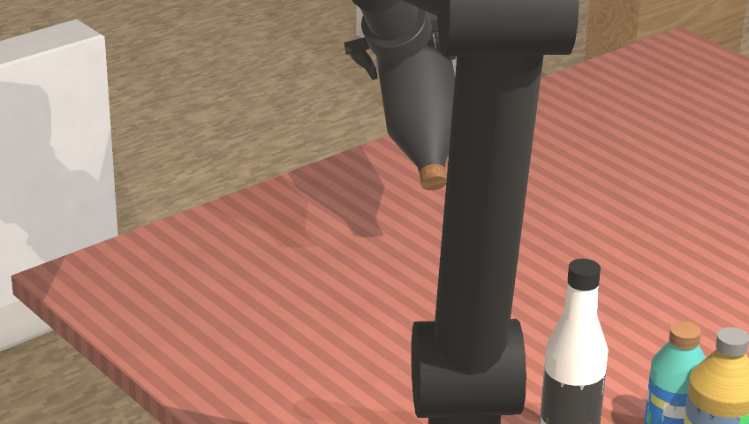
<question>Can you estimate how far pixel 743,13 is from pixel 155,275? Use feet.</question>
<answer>5.2</answer>
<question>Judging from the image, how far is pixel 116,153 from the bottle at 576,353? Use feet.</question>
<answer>7.3</answer>
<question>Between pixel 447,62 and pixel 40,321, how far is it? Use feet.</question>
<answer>4.4</answer>
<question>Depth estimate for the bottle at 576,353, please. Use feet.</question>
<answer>5.4</answer>
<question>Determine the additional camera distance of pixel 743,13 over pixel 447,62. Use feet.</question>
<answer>4.0</answer>
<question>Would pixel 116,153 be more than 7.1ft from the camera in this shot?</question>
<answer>yes</answer>
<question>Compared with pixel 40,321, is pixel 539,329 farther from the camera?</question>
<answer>no</answer>
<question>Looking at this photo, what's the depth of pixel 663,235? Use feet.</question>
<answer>7.0</answer>
